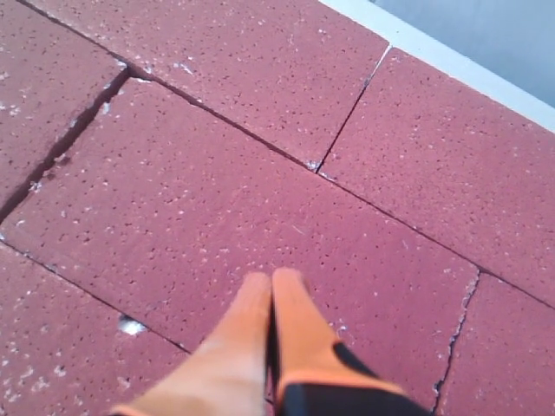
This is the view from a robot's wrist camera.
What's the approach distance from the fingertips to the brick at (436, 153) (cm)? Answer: 16.1cm.
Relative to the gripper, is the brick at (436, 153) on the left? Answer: No.
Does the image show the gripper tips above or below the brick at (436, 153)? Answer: Below.
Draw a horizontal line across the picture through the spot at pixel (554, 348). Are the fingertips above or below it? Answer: Above.
